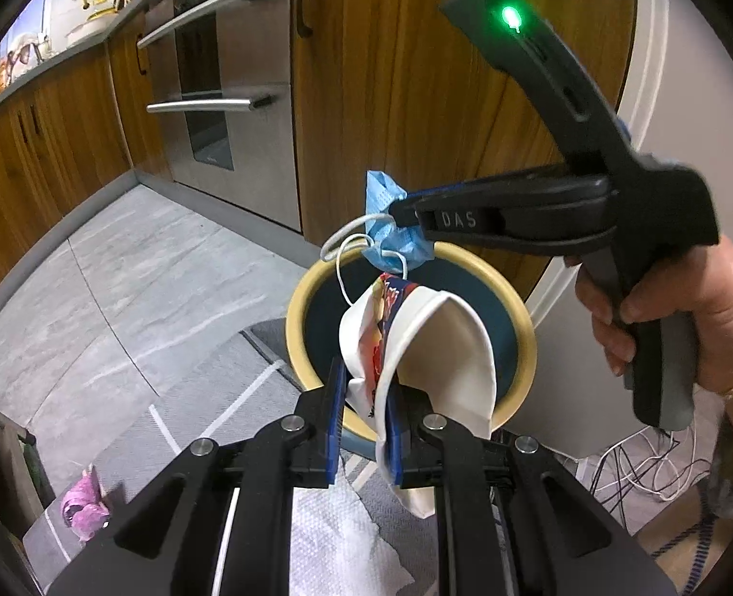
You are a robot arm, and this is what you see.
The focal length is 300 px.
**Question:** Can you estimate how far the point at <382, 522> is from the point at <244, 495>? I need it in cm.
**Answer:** About 20.4 centimetres

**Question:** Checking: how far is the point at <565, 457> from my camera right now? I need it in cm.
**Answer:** About 41.4 centimetres

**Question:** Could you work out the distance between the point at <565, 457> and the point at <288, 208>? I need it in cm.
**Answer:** About 75.2 centimetres

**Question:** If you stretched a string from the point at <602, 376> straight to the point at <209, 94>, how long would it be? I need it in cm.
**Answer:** About 84.5 centimetres

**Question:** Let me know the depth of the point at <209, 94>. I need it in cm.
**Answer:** About 45.1 centimetres

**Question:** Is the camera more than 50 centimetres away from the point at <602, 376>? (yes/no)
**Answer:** No

